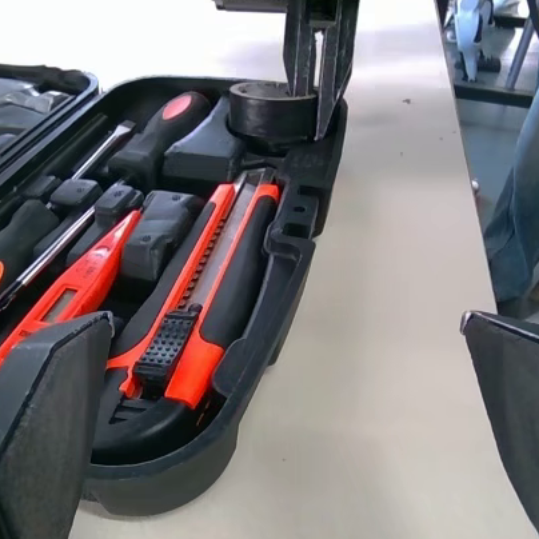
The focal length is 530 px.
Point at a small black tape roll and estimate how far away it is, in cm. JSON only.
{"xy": [266, 114], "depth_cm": 24.7}
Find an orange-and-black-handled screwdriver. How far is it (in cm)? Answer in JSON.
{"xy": [79, 291], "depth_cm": 18.7}
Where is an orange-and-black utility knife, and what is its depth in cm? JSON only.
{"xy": [168, 351], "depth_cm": 16.2}
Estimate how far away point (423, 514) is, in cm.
14.0
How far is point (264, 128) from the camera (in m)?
0.250
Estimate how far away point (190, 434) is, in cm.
15.2
